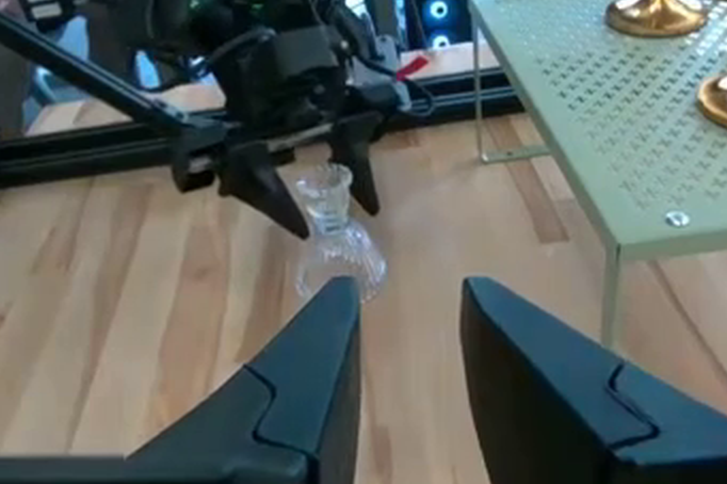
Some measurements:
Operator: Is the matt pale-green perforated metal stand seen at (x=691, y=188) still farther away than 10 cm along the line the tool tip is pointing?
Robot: yes
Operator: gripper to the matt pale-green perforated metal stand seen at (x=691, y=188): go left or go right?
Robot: right
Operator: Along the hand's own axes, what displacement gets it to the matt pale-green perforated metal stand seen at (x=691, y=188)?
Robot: 14.1 cm right, 5.1 cm down, 20.0 cm forward
